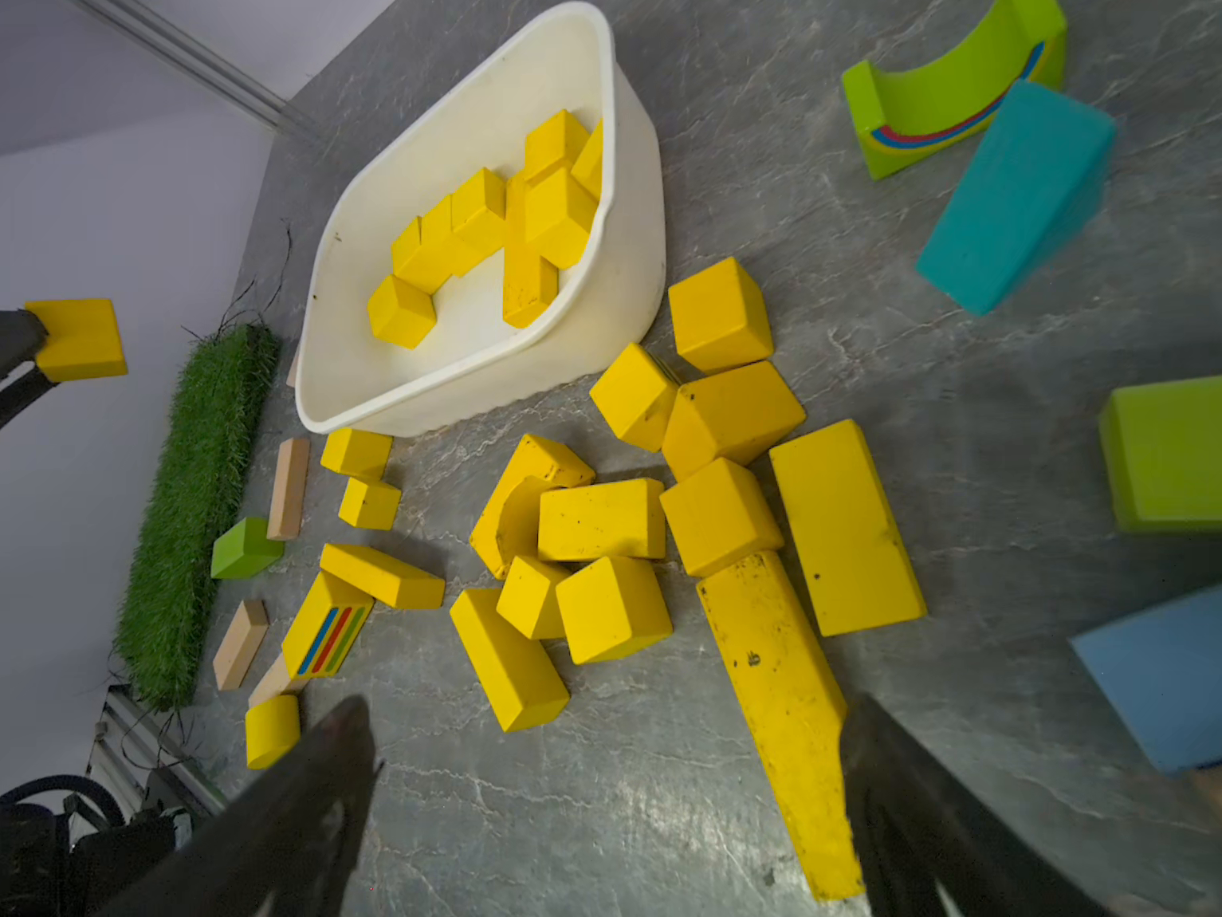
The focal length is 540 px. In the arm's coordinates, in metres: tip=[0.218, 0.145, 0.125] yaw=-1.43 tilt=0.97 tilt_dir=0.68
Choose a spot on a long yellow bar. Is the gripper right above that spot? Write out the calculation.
Long yellow bar: at (777, 690)
Where the gripper would land: (793, 683)
Gap right in the image ≈ -0.006 m
Gap up in the image ≈ -0.003 m
Image right, in the arm's axes = (cos(yaw), sin(yaw)) = (cos(-1.43), sin(-1.43)) = (0.140, -0.990)
Image up, in the arm's axes = (-sin(yaw), cos(yaw)) = (0.990, 0.140)
Move = gap right × image right + gap up × image up = -0.006 × (0.140, -0.990) + (-0.003) × (0.990, 0.140) = (-0.004, 0.006) m
New position = tip + move = (0.218, 0.145) + (-0.004, 0.006) = (0.214, 0.151) m
Length of the move = √((-0.004)² + 0.006²) = 0.007 m
Lined up (within 0.02 m)? 0.007 < 0.02, so yes
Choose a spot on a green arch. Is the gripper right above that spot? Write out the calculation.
Green arch: at (951, 102)
Where the gripper would land: (793, 683)
Gap right in the image ≈ 0.072 m
Gap up in the image ≈ 0.176 m
Image right, in the arm's axes = (cos(yaw), sin(yaw)) = (cos(-1.43), sin(-1.43)) = (0.140, -0.990)
Image up, in the arm's axes = (-sin(yaw), cos(yaw)) = (0.990, 0.140)
Move = gap right × image right + gap up × image up = 0.072 × (0.140, -0.990) + 0.176 × (0.990, 0.140) = (0.184, -0.047) m
New position = tip + move = (0.218, 0.145) + (0.184, -0.047) = (0.402, 0.098) m
Length of the move = √(0.184² + (-0.047)²) = 0.190 m
Lined up (within 0.02 m)? 0.190 ≥ 0.02, so no
